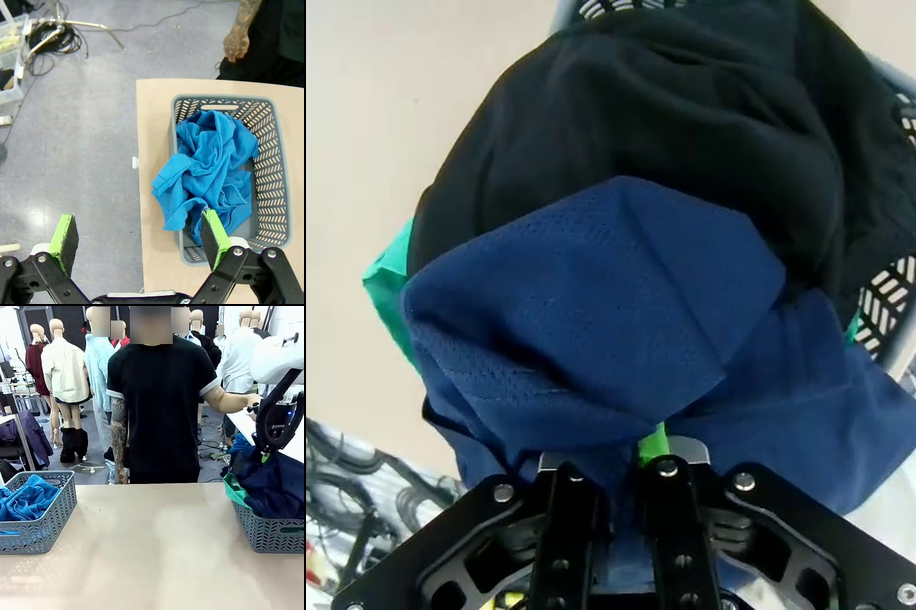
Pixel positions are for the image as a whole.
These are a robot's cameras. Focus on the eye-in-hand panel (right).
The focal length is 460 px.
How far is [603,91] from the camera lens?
0.396 ft

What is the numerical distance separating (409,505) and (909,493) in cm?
160.2

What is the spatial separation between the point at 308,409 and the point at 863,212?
1.941 ft

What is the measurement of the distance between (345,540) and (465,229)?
1.06m

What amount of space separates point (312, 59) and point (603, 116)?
1.142 ft

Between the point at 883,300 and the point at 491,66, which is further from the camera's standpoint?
the point at 491,66

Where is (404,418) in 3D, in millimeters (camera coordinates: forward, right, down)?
(455, -224, 120)

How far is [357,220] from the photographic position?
0.36 metres

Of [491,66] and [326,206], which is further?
[326,206]

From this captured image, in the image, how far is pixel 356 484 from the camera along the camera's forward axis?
0.74 meters

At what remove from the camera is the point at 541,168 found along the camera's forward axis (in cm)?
12.5

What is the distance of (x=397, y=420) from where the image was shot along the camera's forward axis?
0.46 meters

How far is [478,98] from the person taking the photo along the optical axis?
1.005ft

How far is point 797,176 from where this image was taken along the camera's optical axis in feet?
0.40

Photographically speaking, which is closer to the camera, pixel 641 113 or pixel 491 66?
pixel 641 113

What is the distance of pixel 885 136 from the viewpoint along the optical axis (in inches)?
6.43

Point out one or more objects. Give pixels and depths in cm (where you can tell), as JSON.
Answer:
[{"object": "navy garment", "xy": [600, 318]}, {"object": "emerald green garment", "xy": [387, 270], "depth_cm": 18.1}, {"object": "black garment", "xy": [714, 116], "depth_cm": 11.8}]

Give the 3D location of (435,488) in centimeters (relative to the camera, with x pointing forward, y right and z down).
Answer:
(68.5, -29.1, 29.9)
